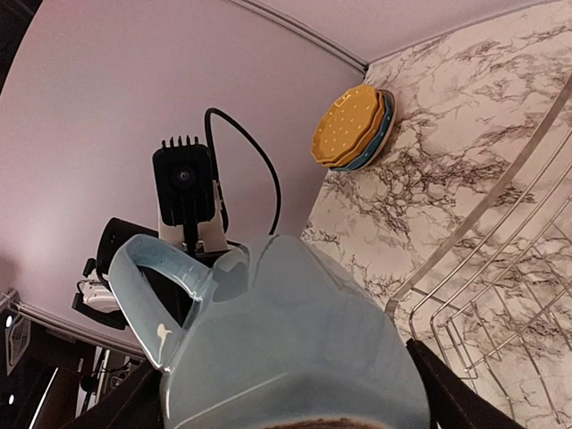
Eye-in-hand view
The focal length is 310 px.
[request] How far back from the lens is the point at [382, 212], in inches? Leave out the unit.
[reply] 20.4
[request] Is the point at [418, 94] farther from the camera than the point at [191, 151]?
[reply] yes
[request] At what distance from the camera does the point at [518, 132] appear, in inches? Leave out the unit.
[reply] 11.7
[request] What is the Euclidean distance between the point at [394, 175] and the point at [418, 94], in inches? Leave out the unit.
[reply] 6.8
